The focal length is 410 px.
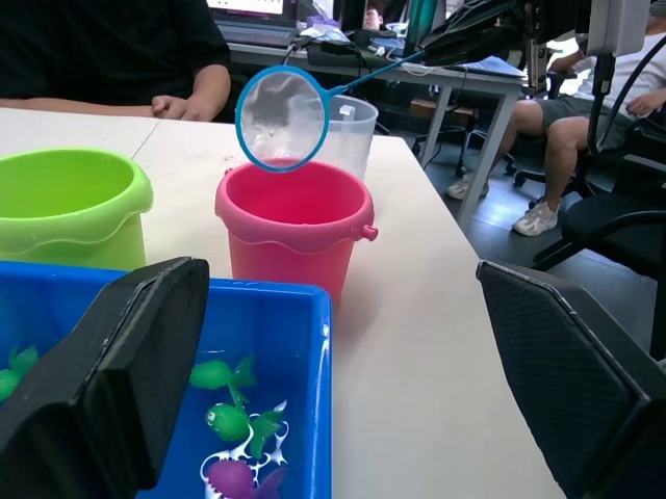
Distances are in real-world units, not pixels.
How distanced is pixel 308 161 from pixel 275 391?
0.562 ft

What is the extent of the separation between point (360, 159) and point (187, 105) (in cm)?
52.8

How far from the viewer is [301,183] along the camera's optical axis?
32.1 centimetres

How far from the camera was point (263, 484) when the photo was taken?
183mm

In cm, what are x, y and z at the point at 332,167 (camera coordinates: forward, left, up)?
(31.2, 0.1, 6.4)

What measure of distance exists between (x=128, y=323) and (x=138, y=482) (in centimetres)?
2.6

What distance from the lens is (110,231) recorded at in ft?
0.800

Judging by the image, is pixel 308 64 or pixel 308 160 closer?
pixel 308 160

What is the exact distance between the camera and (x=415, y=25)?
115.3 cm

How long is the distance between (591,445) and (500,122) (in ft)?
4.727

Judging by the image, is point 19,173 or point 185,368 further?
point 19,173

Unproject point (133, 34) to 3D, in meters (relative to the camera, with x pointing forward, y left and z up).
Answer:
(0.878, 0.438, 0.475)

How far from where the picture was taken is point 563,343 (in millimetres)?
66

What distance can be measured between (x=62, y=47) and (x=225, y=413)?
102.5 centimetres

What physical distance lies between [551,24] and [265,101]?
8.05 inches

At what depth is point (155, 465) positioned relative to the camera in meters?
0.064

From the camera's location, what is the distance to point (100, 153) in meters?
0.295

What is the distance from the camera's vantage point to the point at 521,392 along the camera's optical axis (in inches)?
3.10

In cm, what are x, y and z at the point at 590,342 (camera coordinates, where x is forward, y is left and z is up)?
(6.1, -3.9, -1.4)

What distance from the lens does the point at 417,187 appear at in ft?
1.689

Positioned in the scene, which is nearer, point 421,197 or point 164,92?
point 421,197

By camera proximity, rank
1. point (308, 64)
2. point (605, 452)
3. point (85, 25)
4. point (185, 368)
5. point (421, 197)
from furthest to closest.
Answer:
1. point (308, 64)
2. point (85, 25)
3. point (421, 197)
4. point (185, 368)
5. point (605, 452)

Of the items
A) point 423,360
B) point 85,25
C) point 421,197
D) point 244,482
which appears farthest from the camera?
point 85,25
